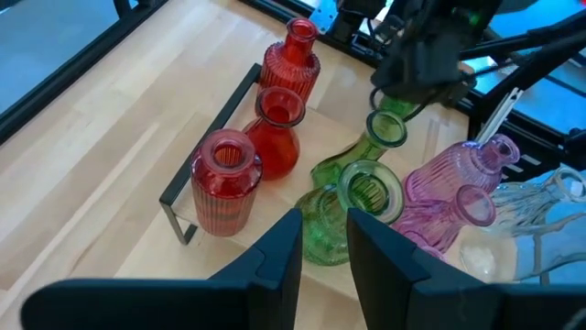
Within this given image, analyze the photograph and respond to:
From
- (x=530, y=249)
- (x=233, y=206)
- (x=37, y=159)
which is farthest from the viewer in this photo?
(x=37, y=159)

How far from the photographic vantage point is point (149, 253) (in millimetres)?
405

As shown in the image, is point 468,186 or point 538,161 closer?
point 468,186

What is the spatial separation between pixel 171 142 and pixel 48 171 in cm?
17.1

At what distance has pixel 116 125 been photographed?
0.475 meters

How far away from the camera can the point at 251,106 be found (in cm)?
33.9

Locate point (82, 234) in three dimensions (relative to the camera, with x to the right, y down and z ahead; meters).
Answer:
(-0.287, 0.089, 0.396)

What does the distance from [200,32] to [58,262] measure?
0.475m

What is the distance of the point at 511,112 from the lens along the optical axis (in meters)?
0.695

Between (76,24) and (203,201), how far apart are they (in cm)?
166.4

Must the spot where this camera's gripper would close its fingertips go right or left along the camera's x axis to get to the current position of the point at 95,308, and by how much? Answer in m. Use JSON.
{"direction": "left", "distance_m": 0.034}

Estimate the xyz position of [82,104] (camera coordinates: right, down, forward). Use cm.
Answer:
(-34.5, -10.4, 47.6)

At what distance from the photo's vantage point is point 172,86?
53.3 cm

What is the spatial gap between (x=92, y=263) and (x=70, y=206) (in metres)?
0.088

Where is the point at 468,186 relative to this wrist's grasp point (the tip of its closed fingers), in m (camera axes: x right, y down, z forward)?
(0.138, -0.003, 0.142)

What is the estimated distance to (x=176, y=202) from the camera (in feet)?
0.904

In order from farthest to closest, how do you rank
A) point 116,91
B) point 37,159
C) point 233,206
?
point 116,91, point 37,159, point 233,206

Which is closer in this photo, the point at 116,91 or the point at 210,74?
the point at 116,91

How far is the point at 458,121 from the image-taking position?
26.42 inches

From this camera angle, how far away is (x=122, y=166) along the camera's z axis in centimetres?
44.8

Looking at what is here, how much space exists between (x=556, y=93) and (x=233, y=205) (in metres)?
3.069

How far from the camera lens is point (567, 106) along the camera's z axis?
7.506 ft

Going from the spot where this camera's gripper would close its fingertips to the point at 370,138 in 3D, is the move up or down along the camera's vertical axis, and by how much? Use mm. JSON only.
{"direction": "up", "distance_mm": 42}

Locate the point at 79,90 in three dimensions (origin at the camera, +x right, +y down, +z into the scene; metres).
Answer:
(-0.358, -0.129, 0.485)

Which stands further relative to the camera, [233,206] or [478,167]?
[478,167]

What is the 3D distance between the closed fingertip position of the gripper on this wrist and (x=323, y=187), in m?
0.153

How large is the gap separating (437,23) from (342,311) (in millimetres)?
394
